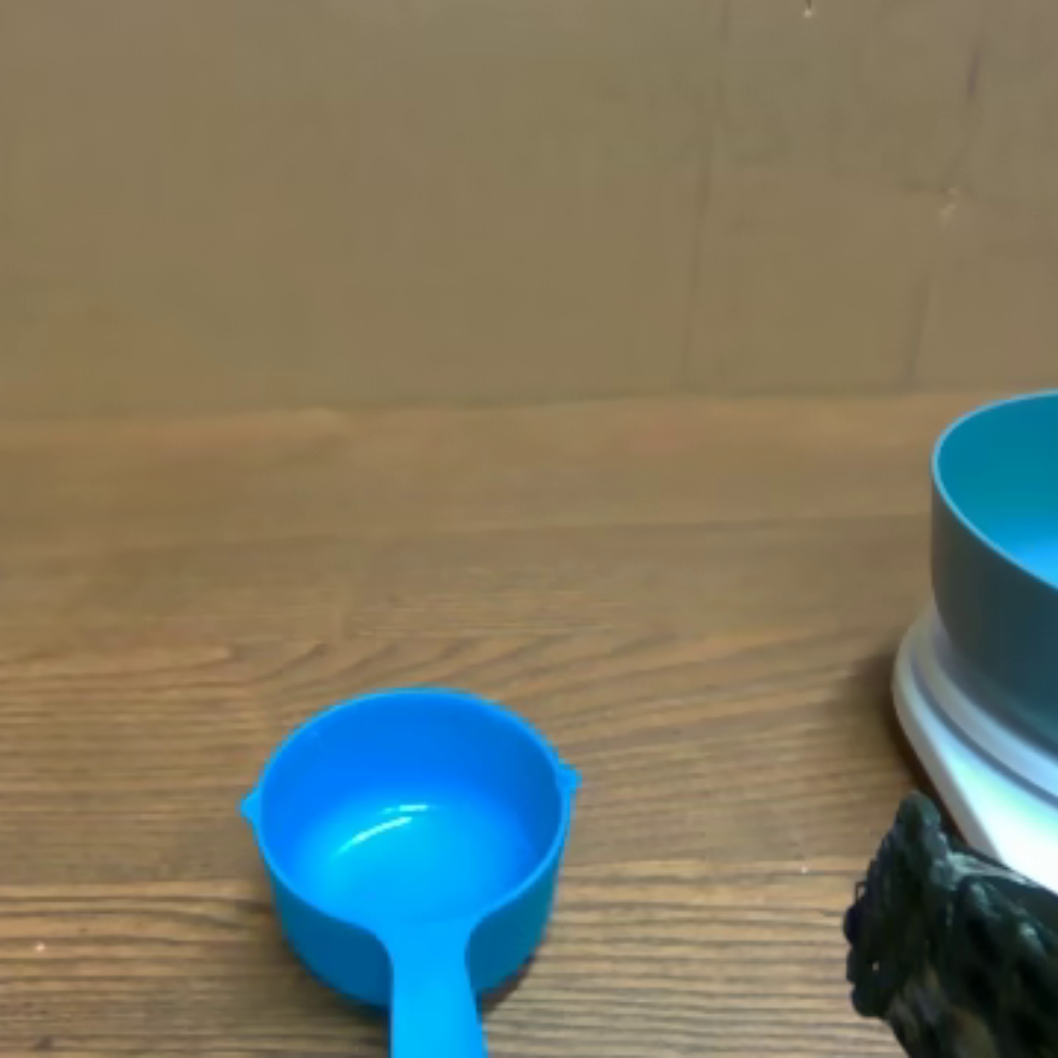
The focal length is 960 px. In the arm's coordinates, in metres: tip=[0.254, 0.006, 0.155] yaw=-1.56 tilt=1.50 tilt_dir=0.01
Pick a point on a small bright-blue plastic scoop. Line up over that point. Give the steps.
Small bright-blue plastic scoop: pixel (407, 806)
Spot straight below the gripper: below the picture
Error right in the picture ≈ -0.008 m
Error up in the picture ≈ 0.154 m
Picture right, in the arm's axes = (cos(yaw), sin(yaw)) = (cos(-1.56), sin(-1.56)) = (0.011, -1.000)
Picture up, in the arm's axes = (-sin(yaw), cos(yaw)) = (1.000, 0.011)
Move = error right × picture right + error up × picture up = -0.008 × (0.011, -1.000) + 0.154 × (1.000, 0.011) = (0.154, 0.010) m
New position = tip + move = (0.254, 0.006) + (0.154, 0.010) = (0.408, 0.016) m
Distance to move = √(0.154² + 0.010²) = 0.154 m
Lined up to begin with (within 0.02 m)? 0.154 ≥ 0.02, so no
